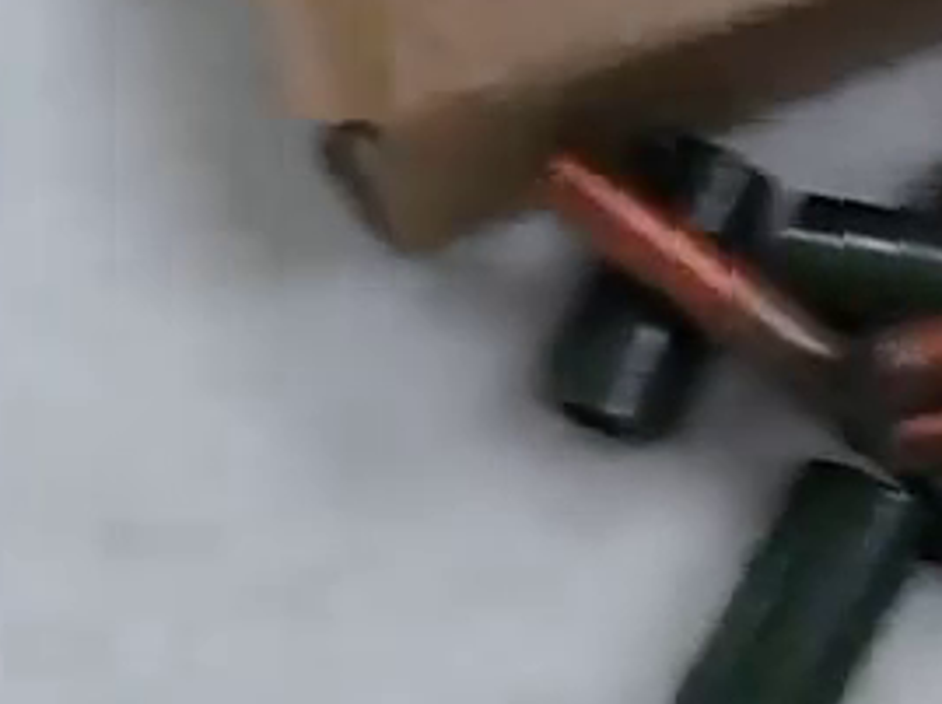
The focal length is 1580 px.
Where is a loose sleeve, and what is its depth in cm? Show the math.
Location: (807, 614)
Edge pixels: (744, 572), (868, 650)
Span in pixels = √((868 - 744)² + (650 - 572)²) = 146 px
Physical span ≈ 1.9 cm
Distance from the camera = focal length · physical span / span in pixels = 1580 · 1.9 / 146 = 20.6 cm
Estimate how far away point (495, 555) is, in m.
0.221
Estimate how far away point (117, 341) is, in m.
0.242
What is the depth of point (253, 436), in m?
0.233
